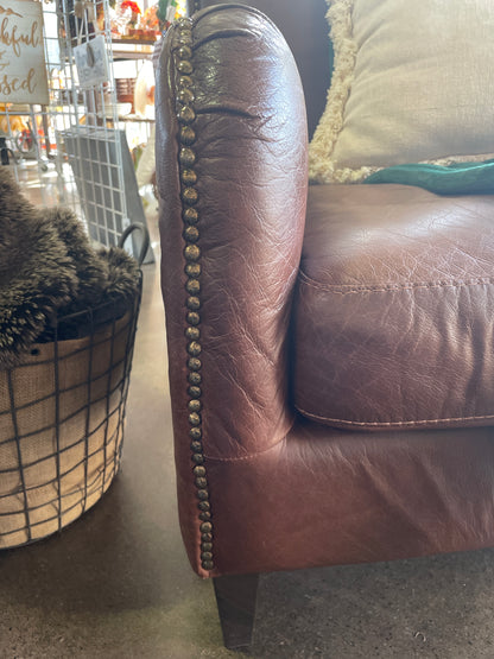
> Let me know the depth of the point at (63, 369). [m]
around 1.048 meters
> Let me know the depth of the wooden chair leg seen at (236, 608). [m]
around 0.975 meters
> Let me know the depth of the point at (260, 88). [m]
around 0.777 meters
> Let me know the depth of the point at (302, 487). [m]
around 0.902 meters
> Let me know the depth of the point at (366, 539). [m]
around 0.944 meters
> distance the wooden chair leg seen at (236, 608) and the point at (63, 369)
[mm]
around 379 millimeters
